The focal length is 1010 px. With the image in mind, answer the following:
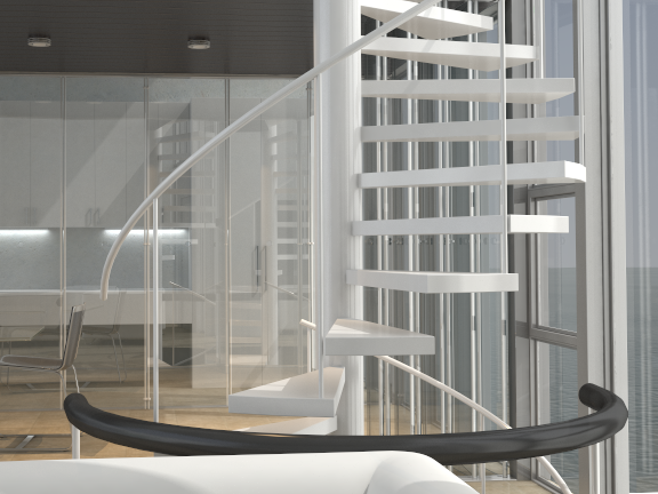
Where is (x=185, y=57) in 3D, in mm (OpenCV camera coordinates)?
(-1056, -1395, 7385)

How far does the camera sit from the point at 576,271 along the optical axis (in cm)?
494

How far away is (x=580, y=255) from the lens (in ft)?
16.0

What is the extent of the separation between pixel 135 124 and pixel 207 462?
18.5 feet

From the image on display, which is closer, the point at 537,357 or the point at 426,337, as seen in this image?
the point at 426,337

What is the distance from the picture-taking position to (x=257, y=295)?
824cm

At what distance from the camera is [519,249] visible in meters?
5.74

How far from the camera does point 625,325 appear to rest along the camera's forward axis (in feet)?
15.5

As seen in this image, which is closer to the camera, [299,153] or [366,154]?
[366,154]

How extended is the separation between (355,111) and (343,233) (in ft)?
1.69

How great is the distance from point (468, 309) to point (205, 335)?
3021mm

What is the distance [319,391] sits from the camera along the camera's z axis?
10.9 feet

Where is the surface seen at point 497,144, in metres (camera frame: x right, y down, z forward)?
(0.94, -0.58, 5.79)

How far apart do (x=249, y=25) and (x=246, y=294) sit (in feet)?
8.52

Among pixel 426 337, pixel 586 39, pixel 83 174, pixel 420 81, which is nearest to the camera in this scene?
pixel 426 337

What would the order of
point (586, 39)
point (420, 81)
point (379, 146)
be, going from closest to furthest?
point (420, 81)
point (586, 39)
point (379, 146)

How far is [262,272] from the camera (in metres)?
8.25

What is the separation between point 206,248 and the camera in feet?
26.8

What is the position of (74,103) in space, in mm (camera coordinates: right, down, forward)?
(-2043, -1154, 7991)

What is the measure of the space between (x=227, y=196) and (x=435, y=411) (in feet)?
10.2

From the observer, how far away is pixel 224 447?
10.6ft

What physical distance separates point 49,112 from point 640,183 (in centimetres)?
500

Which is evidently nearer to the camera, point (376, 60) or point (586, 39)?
point (586, 39)
